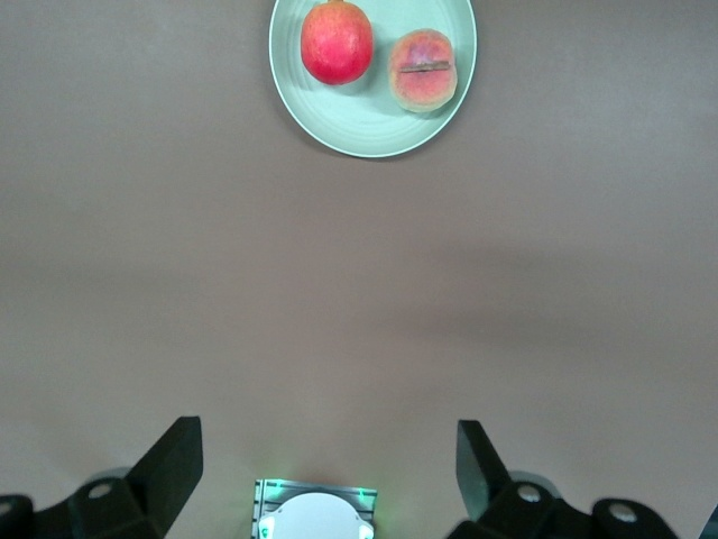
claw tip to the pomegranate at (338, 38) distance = 391 millimetres.
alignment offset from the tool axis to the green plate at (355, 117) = Right 6 millimetres, then up 199 millimetres.
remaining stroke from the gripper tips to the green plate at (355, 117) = 372 millimetres.
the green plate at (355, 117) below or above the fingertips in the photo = Above.
